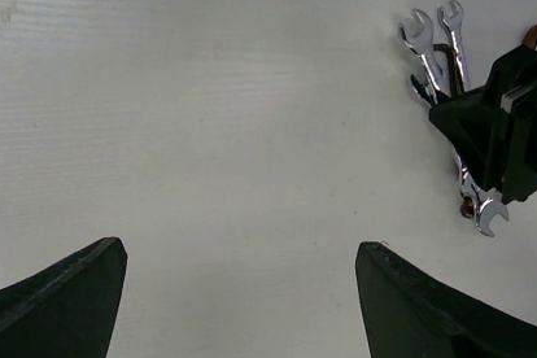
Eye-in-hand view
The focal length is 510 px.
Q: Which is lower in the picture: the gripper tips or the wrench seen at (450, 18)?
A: In the picture, the gripper tips appear lower than the wrench seen at (450, 18).
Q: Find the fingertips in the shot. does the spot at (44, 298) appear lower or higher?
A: The spot at (44, 298) is lower in the shot.
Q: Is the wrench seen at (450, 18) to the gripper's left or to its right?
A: Measured against the claw, the wrench seen at (450, 18) lies right.
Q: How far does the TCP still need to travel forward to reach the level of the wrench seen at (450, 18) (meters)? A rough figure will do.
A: Measured along the approach axis, the fingertips are short of the wrench seen at (450, 18) by 0.26 m.
